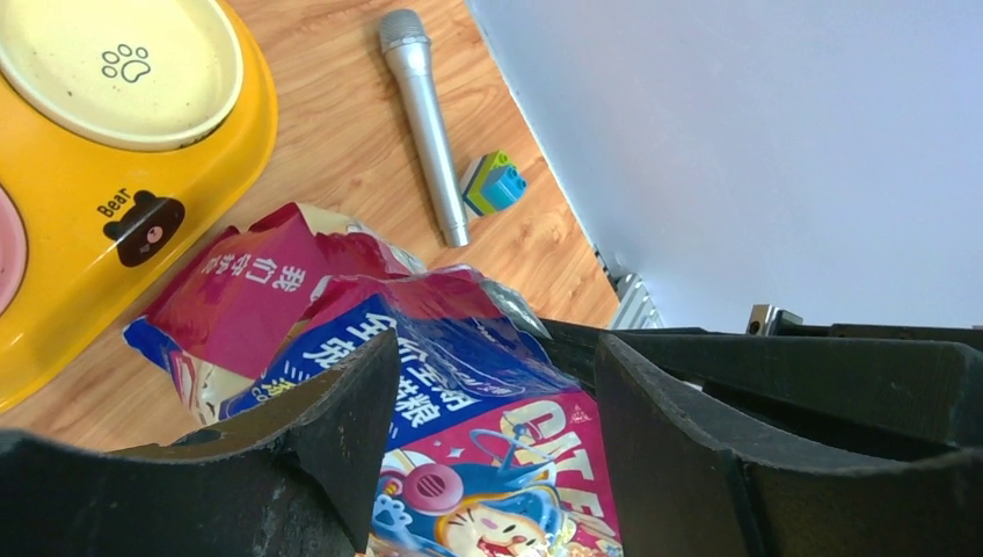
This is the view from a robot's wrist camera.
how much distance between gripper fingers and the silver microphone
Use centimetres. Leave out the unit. 41.3
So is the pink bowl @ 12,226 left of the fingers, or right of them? left
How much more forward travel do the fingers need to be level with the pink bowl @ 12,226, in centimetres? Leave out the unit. 11.1
